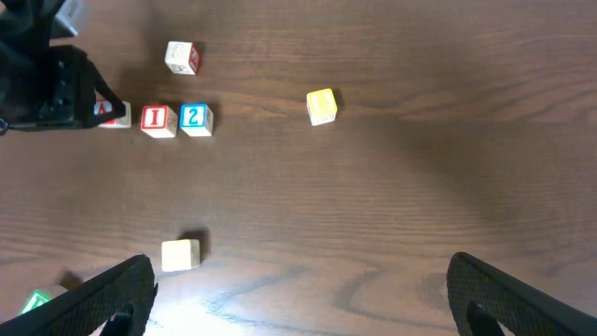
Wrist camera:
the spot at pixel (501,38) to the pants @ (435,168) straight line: no pants in view
